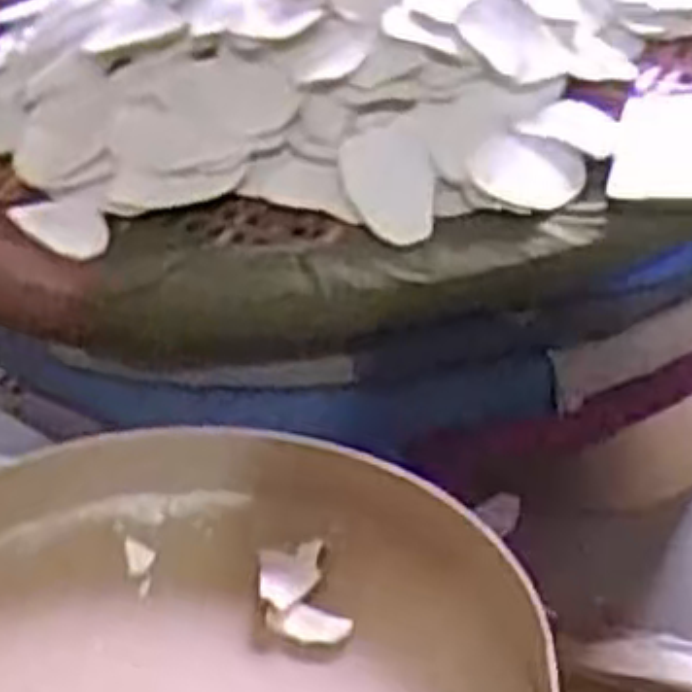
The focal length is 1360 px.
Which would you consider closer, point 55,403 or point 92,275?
point 92,275

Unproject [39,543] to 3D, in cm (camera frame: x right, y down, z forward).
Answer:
(-14.1, 9.1, 64.3)

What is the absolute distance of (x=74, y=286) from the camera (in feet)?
3.22

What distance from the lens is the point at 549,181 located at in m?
0.96

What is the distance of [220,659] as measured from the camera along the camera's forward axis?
571mm

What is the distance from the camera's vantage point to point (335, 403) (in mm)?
1013

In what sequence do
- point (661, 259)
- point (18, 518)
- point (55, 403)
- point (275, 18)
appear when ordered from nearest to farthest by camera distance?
point (18, 518) < point (661, 259) < point (275, 18) < point (55, 403)

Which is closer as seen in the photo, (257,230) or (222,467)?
(222,467)

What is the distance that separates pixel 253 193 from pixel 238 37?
0.14 m

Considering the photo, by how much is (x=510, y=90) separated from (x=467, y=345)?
0.618ft

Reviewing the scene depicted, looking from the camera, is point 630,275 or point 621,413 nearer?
point 630,275

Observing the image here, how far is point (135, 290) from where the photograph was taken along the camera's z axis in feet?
3.16

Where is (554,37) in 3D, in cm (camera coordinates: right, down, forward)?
(16.3, -24.0, 105.0)

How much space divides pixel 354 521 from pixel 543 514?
2.412 feet

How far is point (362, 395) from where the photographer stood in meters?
1.01

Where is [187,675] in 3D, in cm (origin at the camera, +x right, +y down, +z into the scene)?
(-6.5, 13.5, 56.6)

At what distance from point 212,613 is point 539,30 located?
61.2 cm

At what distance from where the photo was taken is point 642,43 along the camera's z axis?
1068 mm

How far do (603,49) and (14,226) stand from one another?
47.1cm

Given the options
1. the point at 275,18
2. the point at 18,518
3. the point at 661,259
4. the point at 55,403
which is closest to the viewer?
the point at 18,518

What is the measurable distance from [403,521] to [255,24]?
522 mm

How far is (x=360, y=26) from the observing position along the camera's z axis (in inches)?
40.06

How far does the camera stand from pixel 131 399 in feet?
3.57
